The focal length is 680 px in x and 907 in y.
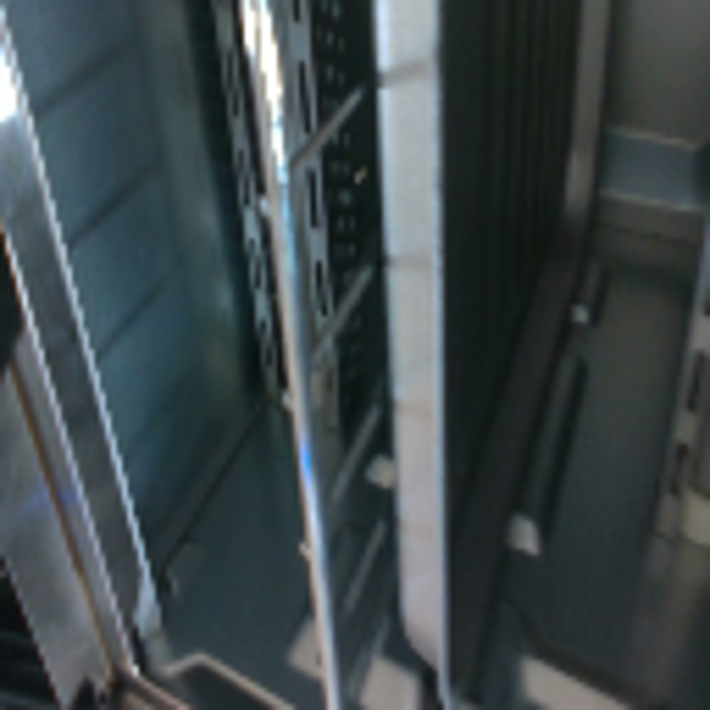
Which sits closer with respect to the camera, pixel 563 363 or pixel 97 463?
pixel 97 463

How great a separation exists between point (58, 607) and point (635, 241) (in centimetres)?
26.2

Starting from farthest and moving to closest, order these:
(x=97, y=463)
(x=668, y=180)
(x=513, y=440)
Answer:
(x=668, y=180) > (x=513, y=440) > (x=97, y=463)

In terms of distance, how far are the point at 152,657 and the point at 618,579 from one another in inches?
5.47

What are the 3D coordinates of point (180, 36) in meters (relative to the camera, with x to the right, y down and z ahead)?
(-0.049, -0.066, 0.191)

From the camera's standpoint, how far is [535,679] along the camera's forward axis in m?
0.19

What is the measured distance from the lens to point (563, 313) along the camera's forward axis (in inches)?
10.83

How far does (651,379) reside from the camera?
26.0cm

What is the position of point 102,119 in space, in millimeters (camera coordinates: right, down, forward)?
(-61, -42, 167)

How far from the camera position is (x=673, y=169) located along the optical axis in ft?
1.04

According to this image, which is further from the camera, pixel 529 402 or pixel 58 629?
pixel 529 402

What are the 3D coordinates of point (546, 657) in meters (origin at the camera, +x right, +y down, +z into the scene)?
(0.053, 0.064, 0.193)

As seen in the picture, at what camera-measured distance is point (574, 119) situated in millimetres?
297

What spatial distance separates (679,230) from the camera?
0.32 meters

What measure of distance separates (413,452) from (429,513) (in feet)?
0.04

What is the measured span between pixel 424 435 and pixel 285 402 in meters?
0.13

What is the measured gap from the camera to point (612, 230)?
1.060 ft

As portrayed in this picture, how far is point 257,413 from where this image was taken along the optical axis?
25.3cm

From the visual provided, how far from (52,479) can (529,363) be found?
16.3 cm

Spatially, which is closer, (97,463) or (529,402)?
(97,463)

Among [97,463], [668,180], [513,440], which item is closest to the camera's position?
[97,463]

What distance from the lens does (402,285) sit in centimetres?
11.8

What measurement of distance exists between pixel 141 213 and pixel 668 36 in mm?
239
